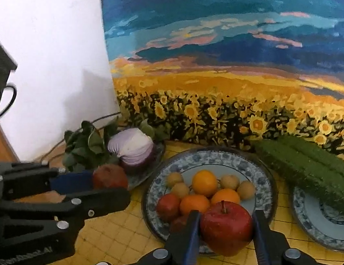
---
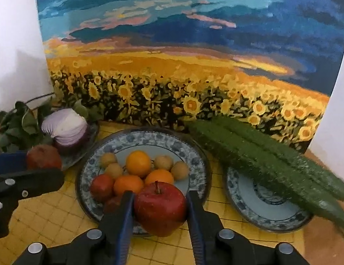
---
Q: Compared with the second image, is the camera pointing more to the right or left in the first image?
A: left
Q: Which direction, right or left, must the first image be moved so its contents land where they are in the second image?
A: left
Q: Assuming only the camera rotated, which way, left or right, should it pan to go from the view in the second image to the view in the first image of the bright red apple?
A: left
